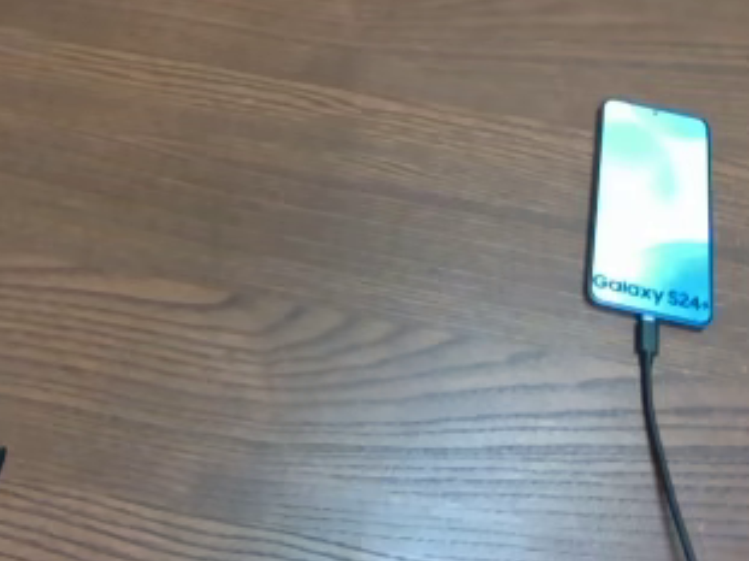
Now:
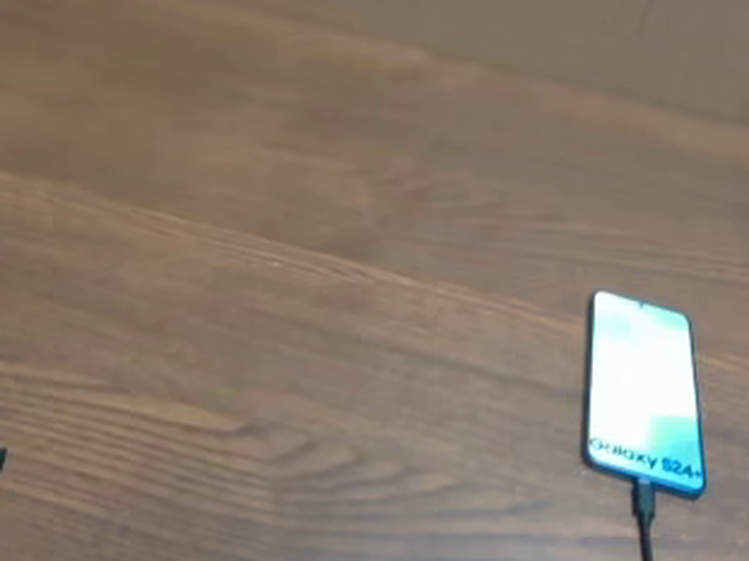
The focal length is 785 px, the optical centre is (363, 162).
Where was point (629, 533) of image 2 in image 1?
[631, 373]
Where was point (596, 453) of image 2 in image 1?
[599, 292]
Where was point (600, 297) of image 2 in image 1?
[611, 107]
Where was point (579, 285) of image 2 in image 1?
[587, 91]
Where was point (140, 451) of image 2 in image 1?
[122, 335]
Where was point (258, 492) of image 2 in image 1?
[248, 367]
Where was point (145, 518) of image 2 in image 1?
[135, 407]
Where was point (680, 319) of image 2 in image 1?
[697, 125]
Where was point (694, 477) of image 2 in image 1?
[701, 309]
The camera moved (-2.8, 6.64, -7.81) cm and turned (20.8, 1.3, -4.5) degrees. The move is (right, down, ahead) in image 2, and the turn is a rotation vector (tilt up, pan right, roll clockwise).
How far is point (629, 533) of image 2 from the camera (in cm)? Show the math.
Match in image 1: (631, 373)
Lens distortion: small
With the camera's turn undone = (631, 373) rotated by (-20.8, -1.3, 4.5) degrees = (628, 751)
Disparity in y = 751 - 533 = 218 px
Pixels from centre = 751 - 162 = 589 px
Depth = (focal length × move down - pixels from centre × move ahead) / disparity = (785 × 6.64 - 589 × (-7.81)) / 218 = (5212.4 - (-4600.09)) / 218 = 9812.49 / 218 = 45.0 cm
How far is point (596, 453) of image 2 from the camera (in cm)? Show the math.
Match in image 1: (599, 292)
Lens distortion: small
With the camera's turn undone = (599, 292) rotated by (-20.8, -1.3, 4.5) degrees = (588, 638)
Disparity in y = 638 - 453 = 185 px
Pixels from centre = 638 - 162 = 476 px
Depth = (focal length × move down - pixels from centre × move ahead) / disparity = (785 × 6.64 - 476 × (-7.81)) / 185 = (5212.4 - (-3717.56)) / 185 = 8929.96 / 185 = 48.3 cm
